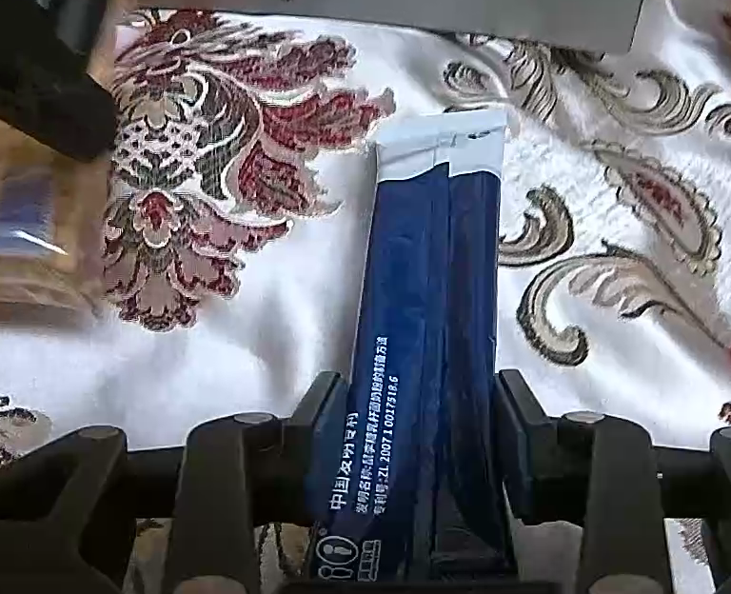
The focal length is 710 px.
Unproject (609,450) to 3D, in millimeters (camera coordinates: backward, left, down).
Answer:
(-88, -31, 21)

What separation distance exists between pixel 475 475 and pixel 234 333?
0.100 meters

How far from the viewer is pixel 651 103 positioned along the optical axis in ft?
1.051

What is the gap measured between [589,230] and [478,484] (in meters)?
0.139

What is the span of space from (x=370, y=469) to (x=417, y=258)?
2.24 inches

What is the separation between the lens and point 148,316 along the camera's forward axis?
0.207 meters

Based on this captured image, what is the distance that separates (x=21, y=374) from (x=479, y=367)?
12.4 cm

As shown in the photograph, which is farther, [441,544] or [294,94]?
[294,94]

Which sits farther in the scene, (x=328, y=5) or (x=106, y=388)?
(x=328, y=5)

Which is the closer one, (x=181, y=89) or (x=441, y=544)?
(x=441, y=544)

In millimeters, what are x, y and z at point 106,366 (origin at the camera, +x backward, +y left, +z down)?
(-190, 72, 21)

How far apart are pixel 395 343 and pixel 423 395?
15 mm

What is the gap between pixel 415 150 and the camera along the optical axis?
7.91 inches

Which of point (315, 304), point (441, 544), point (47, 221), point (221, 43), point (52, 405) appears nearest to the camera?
point (441, 544)

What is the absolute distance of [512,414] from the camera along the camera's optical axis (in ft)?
0.384

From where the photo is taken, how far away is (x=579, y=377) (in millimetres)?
204

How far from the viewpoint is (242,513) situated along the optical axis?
7.4cm

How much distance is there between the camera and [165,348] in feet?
0.652

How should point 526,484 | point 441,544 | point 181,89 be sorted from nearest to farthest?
point 526,484 < point 441,544 < point 181,89

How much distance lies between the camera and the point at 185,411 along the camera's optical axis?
0.181 m

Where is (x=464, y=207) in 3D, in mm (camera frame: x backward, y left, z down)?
(-180, -25, -23)

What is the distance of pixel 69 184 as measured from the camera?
15.6cm
